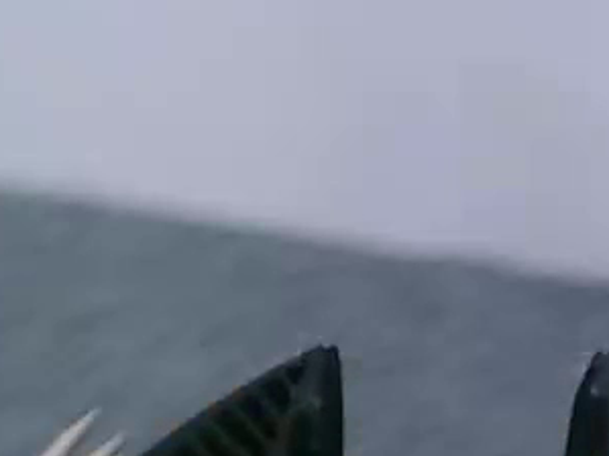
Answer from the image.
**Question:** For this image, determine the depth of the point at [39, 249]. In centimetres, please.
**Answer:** Approximately 46.2 centimetres.

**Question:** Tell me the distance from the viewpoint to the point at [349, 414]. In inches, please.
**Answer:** Somewhere near 16.1 inches.

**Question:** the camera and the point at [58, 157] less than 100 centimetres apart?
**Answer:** Yes

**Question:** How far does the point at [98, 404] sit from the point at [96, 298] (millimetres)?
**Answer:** It's about 59 millimetres.

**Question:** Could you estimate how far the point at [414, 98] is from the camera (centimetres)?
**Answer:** 48.6 centimetres, roughly.

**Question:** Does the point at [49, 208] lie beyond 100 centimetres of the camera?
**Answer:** No

